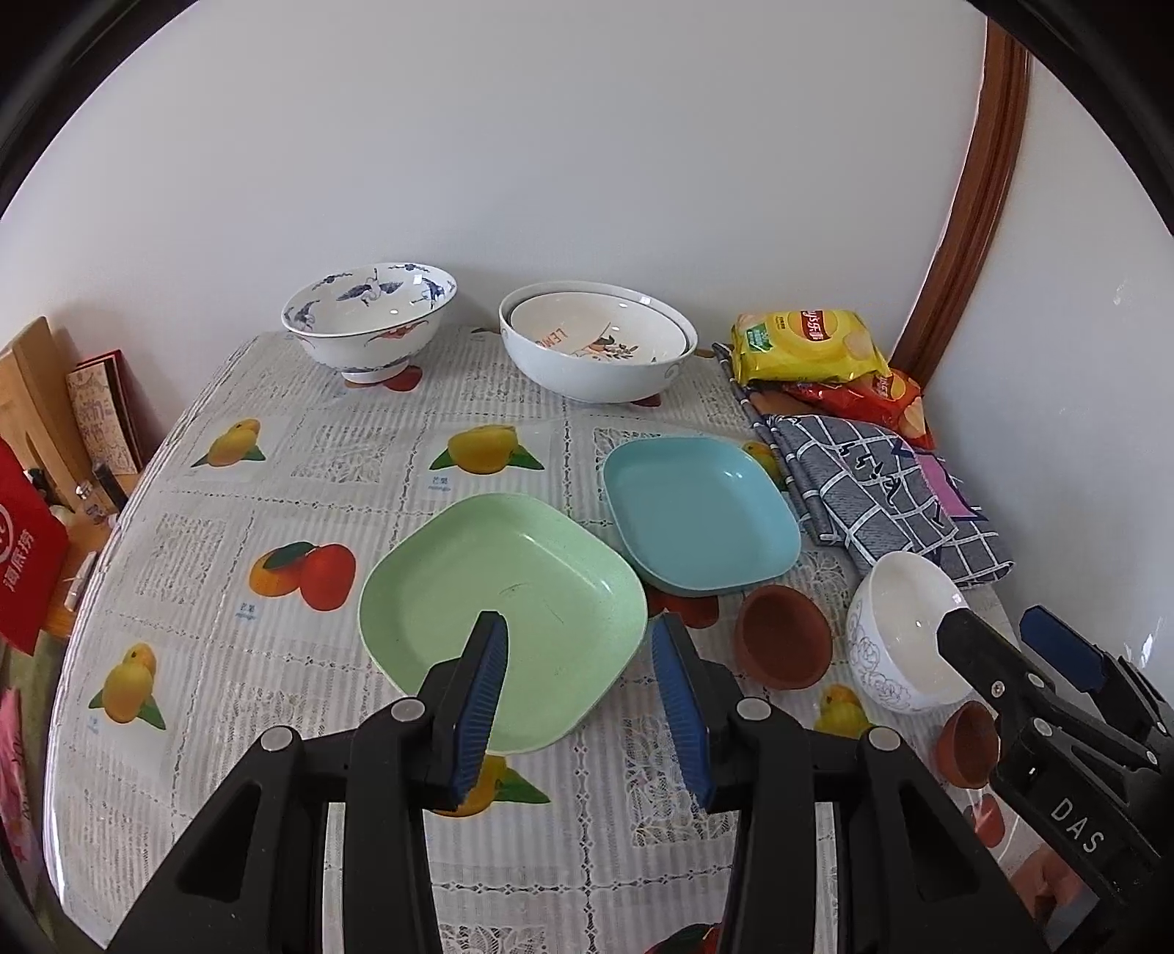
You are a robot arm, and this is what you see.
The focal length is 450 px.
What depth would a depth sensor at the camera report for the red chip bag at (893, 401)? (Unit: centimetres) 42.9 centimeters from the camera.
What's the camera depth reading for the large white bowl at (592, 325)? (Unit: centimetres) I'd estimate 48.5 centimeters.
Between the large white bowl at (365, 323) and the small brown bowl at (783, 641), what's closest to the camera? That would be the small brown bowl.
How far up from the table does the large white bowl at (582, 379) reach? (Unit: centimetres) Its top is 5.9 centimeters up.
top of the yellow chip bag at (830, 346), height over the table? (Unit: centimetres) Its top is 11.4 centimeters up.
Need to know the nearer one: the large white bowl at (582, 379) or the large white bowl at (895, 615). I'd say the large white bowl at (895, 615).
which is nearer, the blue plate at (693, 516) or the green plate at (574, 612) The green plate, by the look of it.
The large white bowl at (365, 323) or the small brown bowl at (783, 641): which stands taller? It's the large white bowl.
